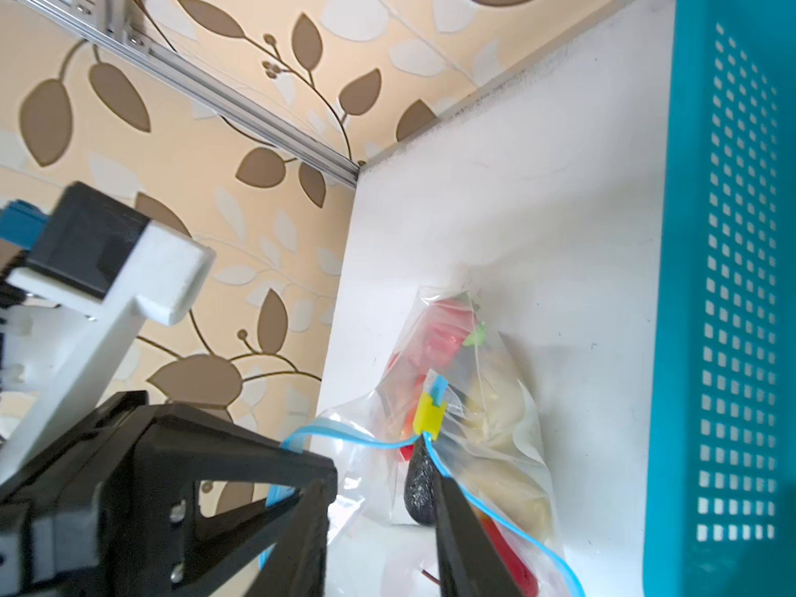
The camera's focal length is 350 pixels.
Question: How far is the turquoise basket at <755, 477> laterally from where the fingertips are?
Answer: To line the gripper up with the turquoise basket at <755, 477>, it needs to move 192 mm right.

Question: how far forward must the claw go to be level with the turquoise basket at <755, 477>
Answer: The axial distance from the jaws to the turquoise basket at <755, 477> is 56 mm.

